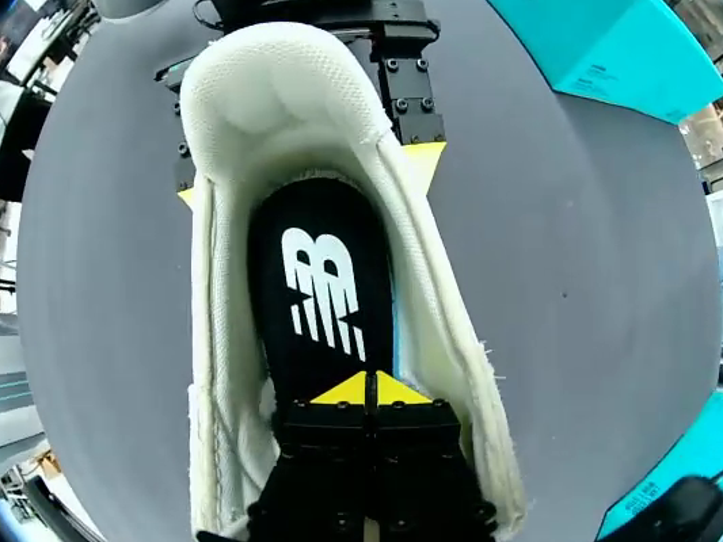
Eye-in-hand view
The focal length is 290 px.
Operator: What's the z-distance of the surface at 478,92 from the camera?
Robot: Approximately 16.4 cm.
Operator: Q: distance between the surface at 319,69 and the surface at 164,226?
Robot: Approximately 16.5 cm.
Operator: What's the depth to the surface at 132,277?
Robot: Approximately 15.3 cm.
Operator: how far between the surface at 190,381 and the surface at 478,92
Robot: Approximately 27.7 cm.
Operator: Need depth of the surface at 190,381 from the camera.
Robot: Approximately 14.7 cm.
Operator: The surface at 608,217 to the surface at 441,165, how far?
Robot: Approximately 14.4 cm.
Operator: Which of the surface at 319,69 and the surface at 164,226 is the camera farther from?
Robot: The surface at 164,226.
